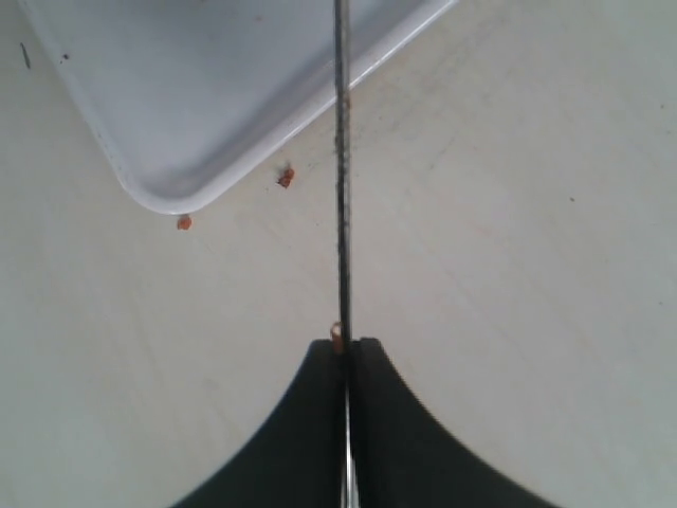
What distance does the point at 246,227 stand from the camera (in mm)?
220

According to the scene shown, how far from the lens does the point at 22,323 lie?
10.23 inches

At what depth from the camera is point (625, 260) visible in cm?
17.5

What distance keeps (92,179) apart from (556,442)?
22.3 cm

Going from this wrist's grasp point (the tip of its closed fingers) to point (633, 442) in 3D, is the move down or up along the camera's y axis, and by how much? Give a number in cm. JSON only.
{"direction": "down", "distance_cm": 3.6}

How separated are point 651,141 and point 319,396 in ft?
0.481

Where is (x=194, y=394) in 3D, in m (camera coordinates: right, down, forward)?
(-0.062, 0.070, 0.228)

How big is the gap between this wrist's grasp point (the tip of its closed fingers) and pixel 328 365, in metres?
0.021

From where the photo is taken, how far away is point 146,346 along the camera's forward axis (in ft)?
0.775

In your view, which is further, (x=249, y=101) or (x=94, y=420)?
(x=94, y=420)

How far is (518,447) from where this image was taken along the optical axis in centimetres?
18.5

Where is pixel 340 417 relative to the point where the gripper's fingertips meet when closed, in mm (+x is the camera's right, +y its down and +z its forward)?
(-1, 1, -22)

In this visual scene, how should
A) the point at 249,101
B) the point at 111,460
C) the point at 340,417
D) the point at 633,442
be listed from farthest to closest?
the point at 111,460 → the point at 249,101 → the point at 633,442 → the point at 340,417

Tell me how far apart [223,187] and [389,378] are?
13.9 cm

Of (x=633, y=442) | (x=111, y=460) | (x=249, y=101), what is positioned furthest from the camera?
(x=111, y=460)

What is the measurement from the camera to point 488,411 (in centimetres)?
18.9

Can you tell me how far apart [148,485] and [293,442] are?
7.66 inches

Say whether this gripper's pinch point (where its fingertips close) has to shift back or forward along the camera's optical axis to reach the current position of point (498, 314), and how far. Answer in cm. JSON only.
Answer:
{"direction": "forward", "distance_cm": 6.8}

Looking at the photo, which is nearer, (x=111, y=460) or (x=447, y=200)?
(x=447, y=200)

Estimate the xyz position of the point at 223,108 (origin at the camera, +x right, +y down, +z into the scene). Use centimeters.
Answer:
(-4.8, -5.3, 22.2)

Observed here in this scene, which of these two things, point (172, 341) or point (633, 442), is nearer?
point (633, 442)

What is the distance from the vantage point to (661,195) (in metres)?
0.172

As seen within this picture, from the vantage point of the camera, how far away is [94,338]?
9.67 inches

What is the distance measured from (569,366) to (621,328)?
0.021 m

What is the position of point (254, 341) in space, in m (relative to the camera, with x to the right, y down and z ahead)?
(-0.035, 0.045, 0.219)

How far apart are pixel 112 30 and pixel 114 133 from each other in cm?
4.8

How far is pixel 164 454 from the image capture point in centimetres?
23.3
